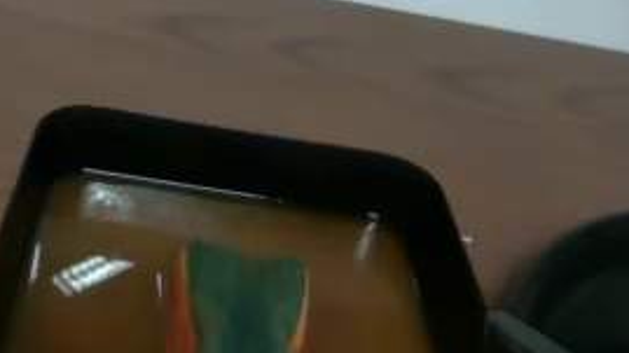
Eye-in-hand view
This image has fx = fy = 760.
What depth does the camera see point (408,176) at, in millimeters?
About 368mm

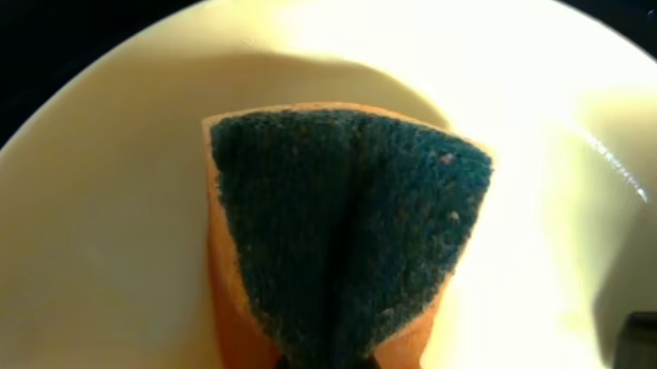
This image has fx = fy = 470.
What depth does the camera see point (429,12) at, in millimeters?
About 97mm

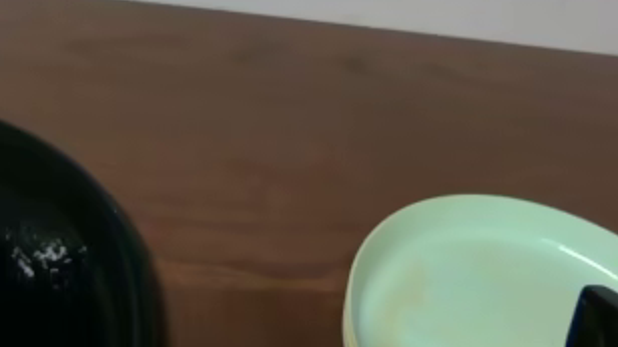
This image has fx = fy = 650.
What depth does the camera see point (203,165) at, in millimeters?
About 405mm

